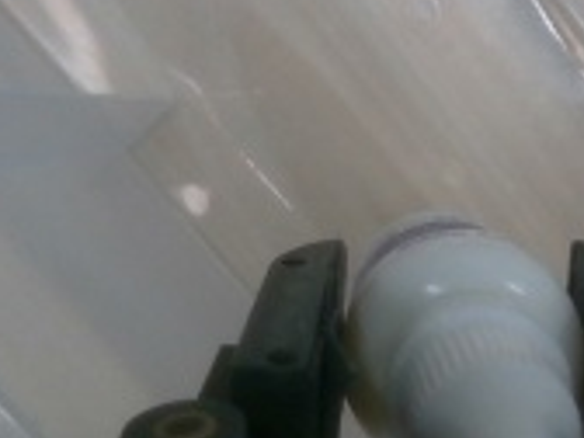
[INFO] closest between the point at (311, 189) and the point at (377, 370): the point at (377, 370)
[INFO] range to the point at (471, 377): 7.6 cm
[INFO] farther from camera (the point at (523, 318) vs the point at (345, 50)): the point at (345, 50)
[INFO] the point at (311, 189) distance from the point at (377, 370): 8.5 cm
[INFO] lens-to-point at (185, 64) distance: 16.7 cm
[INFO] 3D distance between the point at (185, 64) and the point at (471, 377): 11.1 cm
[INFO] range the point at (345, 50) to the point at (523, 318): 9.3 cm
[INFO] range to the point at (133, 57): 16.9 cm
